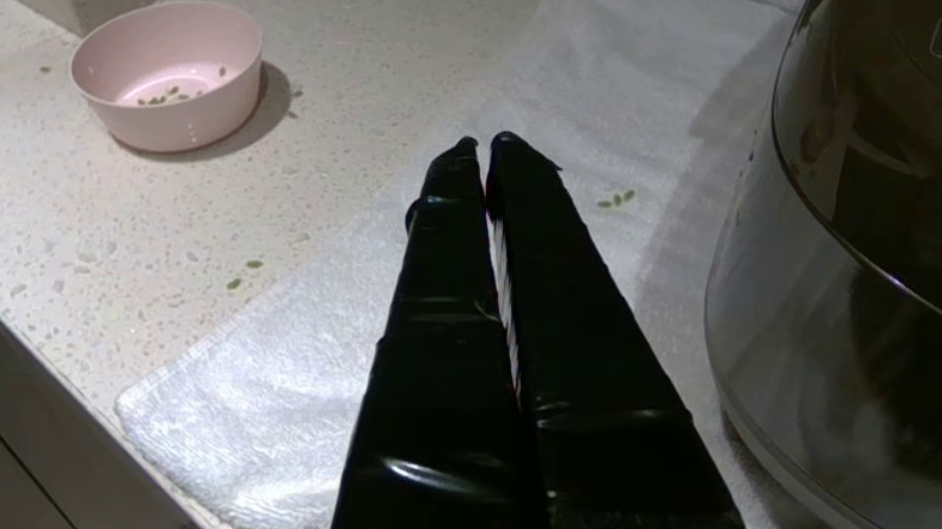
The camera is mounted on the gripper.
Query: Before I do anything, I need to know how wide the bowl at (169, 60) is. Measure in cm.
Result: It's about 12.1 cm across.
